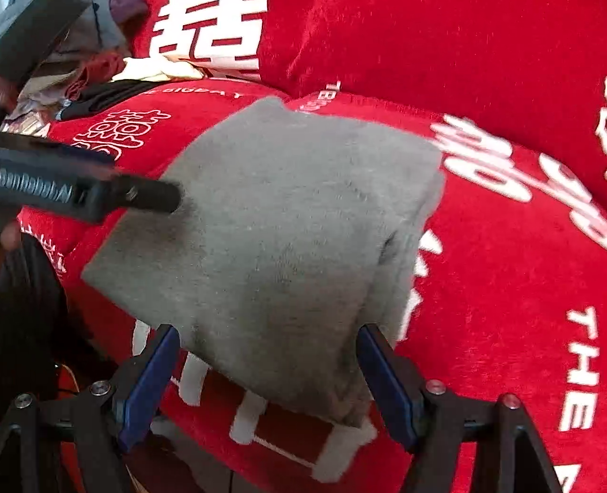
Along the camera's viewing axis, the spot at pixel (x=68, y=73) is 46.0 cm out.
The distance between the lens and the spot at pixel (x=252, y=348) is 13.9 cm.
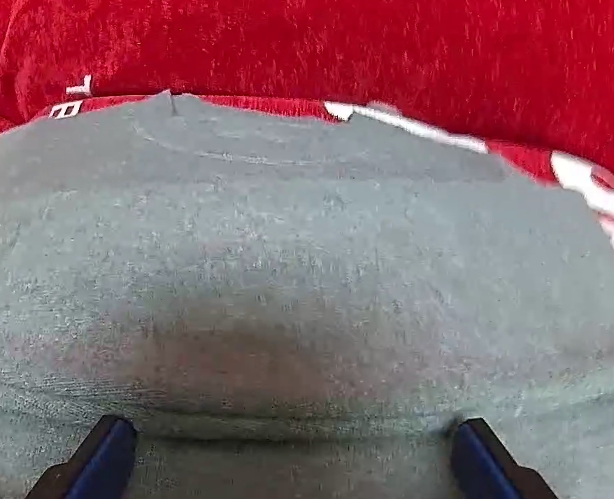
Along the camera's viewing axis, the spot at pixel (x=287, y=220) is 18.3 cm out.
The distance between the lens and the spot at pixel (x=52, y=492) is 6.9 cm.
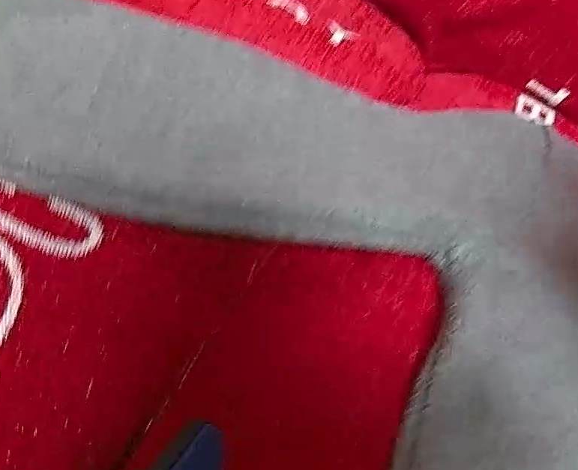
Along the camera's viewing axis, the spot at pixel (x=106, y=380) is 14.1 cm out.
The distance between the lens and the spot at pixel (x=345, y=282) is 18.8 cm.
